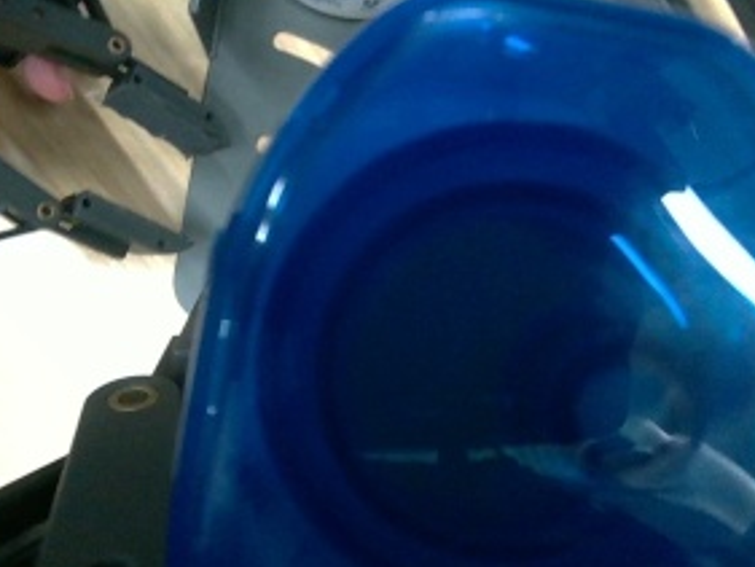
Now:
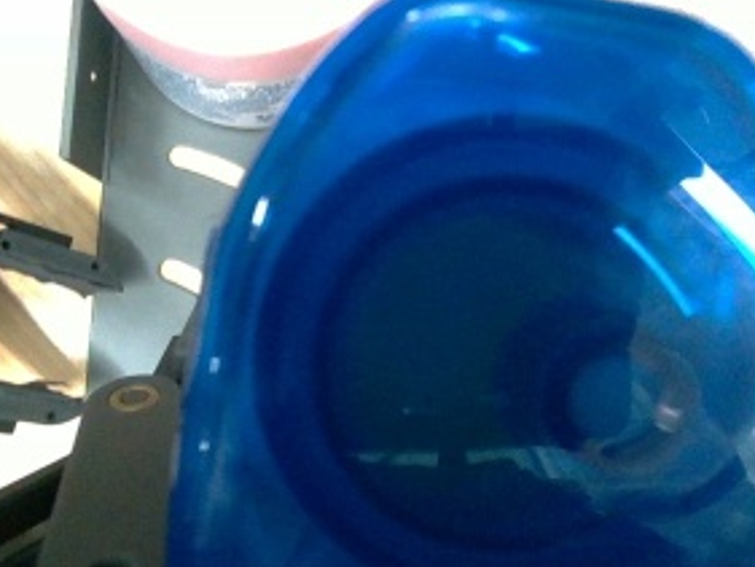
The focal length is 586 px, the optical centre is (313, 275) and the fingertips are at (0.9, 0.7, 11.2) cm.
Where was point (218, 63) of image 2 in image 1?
out of view
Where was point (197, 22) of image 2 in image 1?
out of view
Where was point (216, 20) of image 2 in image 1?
out of view
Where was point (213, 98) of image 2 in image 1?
out of view
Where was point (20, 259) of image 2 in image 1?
[144, 98]
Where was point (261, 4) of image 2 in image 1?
out of view
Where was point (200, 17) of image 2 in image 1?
out of view
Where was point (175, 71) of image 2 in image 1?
out of view
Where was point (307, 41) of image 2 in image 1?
out of view
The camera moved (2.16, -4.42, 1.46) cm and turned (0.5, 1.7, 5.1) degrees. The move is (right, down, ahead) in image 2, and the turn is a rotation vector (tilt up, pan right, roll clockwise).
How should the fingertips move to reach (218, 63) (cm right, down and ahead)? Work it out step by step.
In image 1: out of view, so can't triangulate
Depth ≈ 14.9 cm
Right of the camera = (x − centre x) × depth / focal length = (218 − 313) × 14.9 / 586 = -2.4 cm
Down from the camera = (y − centre y) × depth / focal length = (63 − 275) × 14.9 / 586 = -5.4 cm
From the fingertips = (right, down, depth) − fingertips = (-2.4, -5.4, 14.9) − (0.9, 0.7, 11.2) = (-3.3, -6.1, 3.7) cm
Would the fingertips close on that exact spot? no
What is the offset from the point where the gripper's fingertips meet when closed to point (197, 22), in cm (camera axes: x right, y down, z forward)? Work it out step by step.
In image 1: out of view, so can't triangulate
Depth ≈ 14.2 cm
Right of the camera = (x − centre x) × depth / focal length = (197 − 313) × 14.2 / 586 = -2.8 cm
Down from the camera = (y − centre y) × depth / focal length = (22 − 275) × 14.2 / 586 = -6.1 cm
From the fingertips = (right, down, depth) − fingertips = (-2.8, -6.1, 14.2) − (0.9, 0.7, 11.2) = (-3.7, -6.8, 3.0) cm
Would the fingertips close on that exact spot? no
